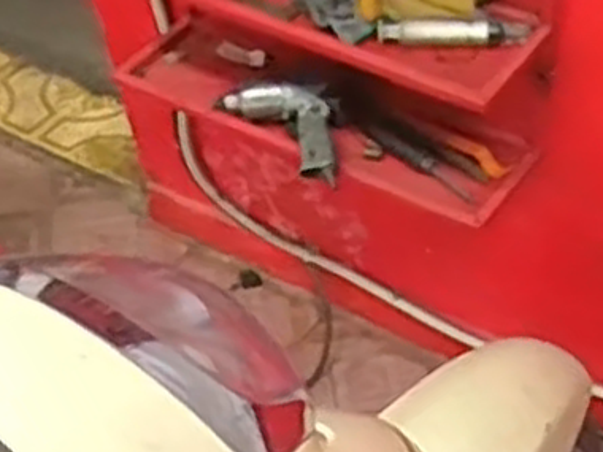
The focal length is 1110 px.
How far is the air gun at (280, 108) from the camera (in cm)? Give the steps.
Edge pixels: (225, 94), (334, 185)
True span ≈ 18.8 cm
Span in the image = √((334 − 225)² + (185 − 94)²) = 142 px
Depth = focal length × true span / span in the image = 1110 × 18.8 / 142 = 147.0 cm
